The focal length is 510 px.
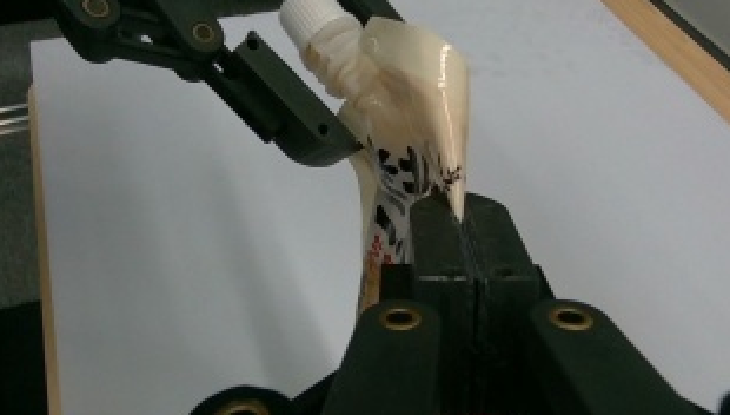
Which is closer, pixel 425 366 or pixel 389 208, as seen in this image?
pixel 425 366

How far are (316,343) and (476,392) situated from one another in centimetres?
21.0

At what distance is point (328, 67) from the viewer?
0.14 meters

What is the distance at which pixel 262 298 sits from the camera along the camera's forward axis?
295mm

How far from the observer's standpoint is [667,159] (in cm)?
37.2

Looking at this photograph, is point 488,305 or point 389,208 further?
point 389,208

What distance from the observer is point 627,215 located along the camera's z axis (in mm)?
339

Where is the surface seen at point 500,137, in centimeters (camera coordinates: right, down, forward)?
(10.2, -5.2, 37.7)

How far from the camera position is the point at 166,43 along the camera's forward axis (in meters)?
0.14

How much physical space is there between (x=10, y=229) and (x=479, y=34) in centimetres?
103.9

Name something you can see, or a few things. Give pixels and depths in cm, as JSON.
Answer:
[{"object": "cap", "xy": [307, 12], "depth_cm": 13.5}]

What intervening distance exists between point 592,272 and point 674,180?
116 mm

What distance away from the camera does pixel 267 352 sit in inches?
10.89

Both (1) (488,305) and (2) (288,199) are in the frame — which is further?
(2) (288,199)

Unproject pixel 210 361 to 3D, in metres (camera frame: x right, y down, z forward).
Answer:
(-0.079, 0.080, 0.273)

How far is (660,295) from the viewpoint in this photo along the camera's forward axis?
0.30 meters

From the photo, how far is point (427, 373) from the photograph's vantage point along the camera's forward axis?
6.0 centimetres

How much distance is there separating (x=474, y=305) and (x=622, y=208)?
12.20 inches
